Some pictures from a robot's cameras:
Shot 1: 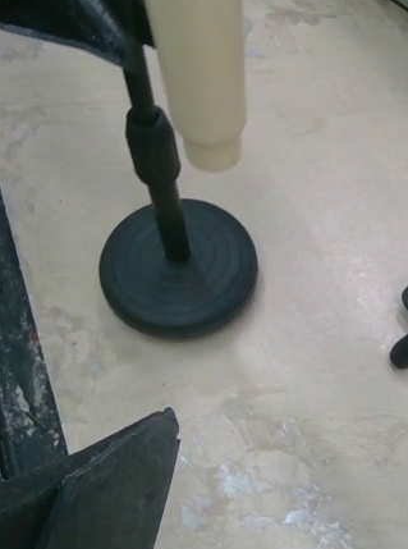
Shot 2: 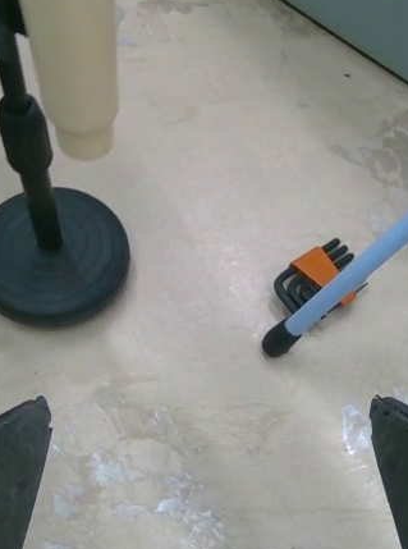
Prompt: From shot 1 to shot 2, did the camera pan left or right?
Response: right

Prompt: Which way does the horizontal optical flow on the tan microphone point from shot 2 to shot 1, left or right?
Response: right

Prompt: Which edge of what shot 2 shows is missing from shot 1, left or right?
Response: right

